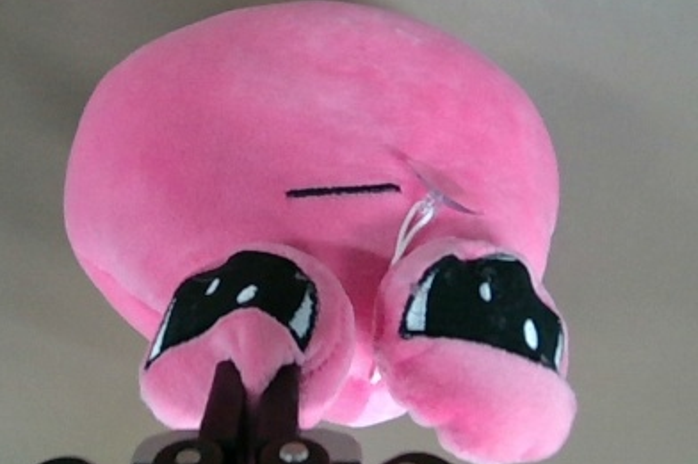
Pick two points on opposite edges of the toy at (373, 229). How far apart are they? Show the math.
Physical size ≈ 16.4 cm
Edges: (65, 191), (549, 252)
Size in the image = √((549 - 65)² + (252 - 191)²) = 488 px
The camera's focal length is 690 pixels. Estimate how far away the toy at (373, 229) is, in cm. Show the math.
Depth = focal length × physical size / size in the image = 690 × 16.4 / 488 = 23.2 cm
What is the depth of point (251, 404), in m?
0.146
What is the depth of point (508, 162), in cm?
23.4
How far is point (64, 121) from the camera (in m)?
0.440
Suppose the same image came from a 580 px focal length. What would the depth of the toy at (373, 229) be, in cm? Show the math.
Depth = focal length × physical size / size in the image = 580 × 16.4 / 488 = 19.5 cm
